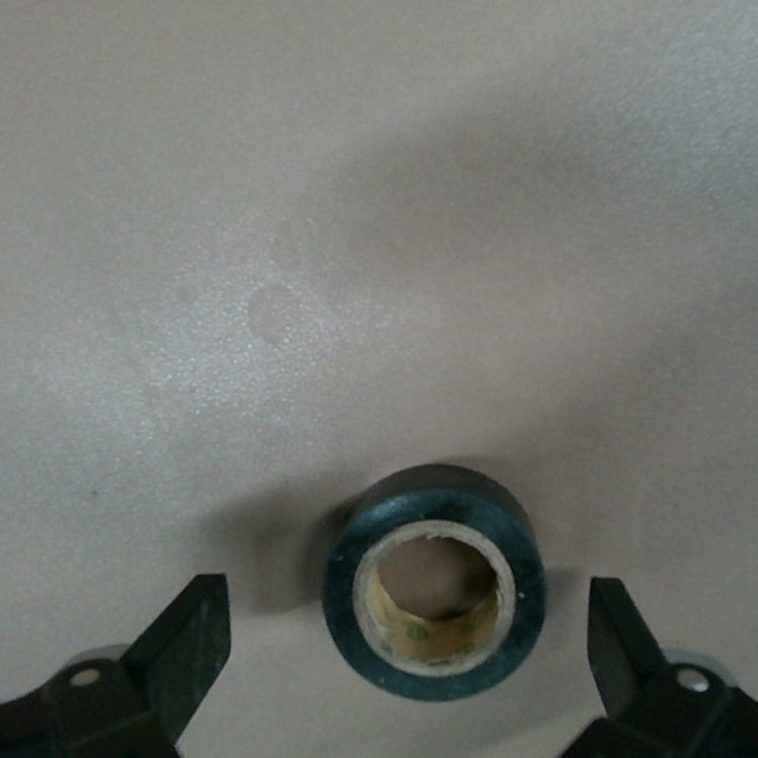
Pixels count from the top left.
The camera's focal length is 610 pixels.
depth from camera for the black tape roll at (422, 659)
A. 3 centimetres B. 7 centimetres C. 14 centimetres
C.

